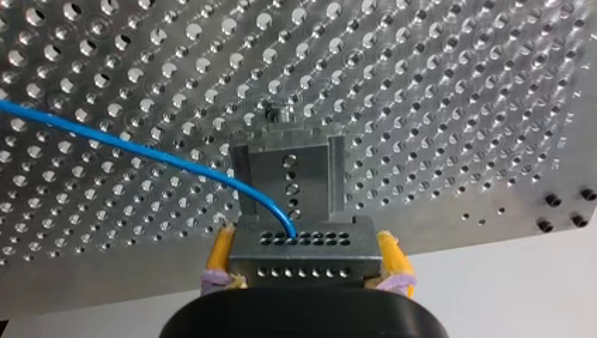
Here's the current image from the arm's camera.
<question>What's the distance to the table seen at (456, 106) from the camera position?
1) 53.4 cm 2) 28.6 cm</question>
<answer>2) 28.6 cm</answer>
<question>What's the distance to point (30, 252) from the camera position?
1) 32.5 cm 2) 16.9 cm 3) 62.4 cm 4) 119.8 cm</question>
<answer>1) 32.5 cm</answer>
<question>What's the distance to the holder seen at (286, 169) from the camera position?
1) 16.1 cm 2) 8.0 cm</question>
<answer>1) 16.1 cm</answer>
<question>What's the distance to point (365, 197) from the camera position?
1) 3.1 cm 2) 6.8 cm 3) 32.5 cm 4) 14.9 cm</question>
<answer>3) 32.5 cm</answer>
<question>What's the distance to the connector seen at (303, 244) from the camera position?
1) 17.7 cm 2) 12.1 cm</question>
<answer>2) 12.1 cm</answer>
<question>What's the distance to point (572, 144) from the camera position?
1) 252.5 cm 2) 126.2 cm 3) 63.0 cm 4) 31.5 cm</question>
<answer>4) 31.5 cm</answer>
